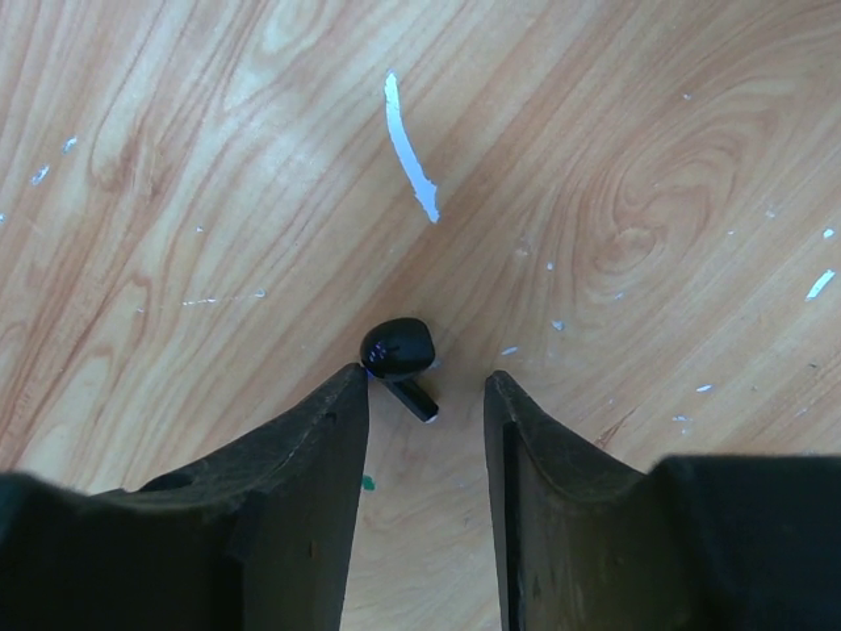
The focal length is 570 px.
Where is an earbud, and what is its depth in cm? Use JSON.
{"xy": [396, 351], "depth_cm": 14.2}
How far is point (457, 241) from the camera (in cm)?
13.6
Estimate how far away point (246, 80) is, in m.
0.12
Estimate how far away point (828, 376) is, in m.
0.15
